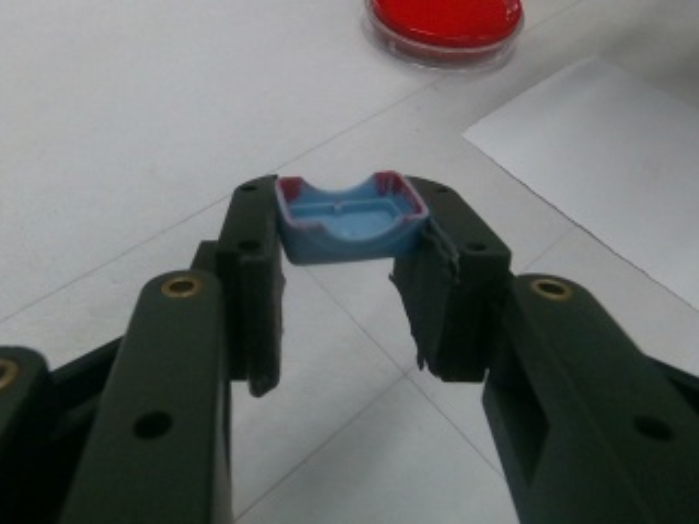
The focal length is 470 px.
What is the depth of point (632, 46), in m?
0.243
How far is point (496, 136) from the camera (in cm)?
20.3
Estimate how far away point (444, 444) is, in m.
0.131
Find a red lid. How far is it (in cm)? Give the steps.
Position in the image: (437, 22)
Edge pixels: (383, 24), (518, 24)
Span in the image = 518 − 383 = 135 px
True span ≈ 6.6 cm
Depth = focal length × true span ÷ span in the image = 470 × 6.6 ÷ 135 = 23.0 cm
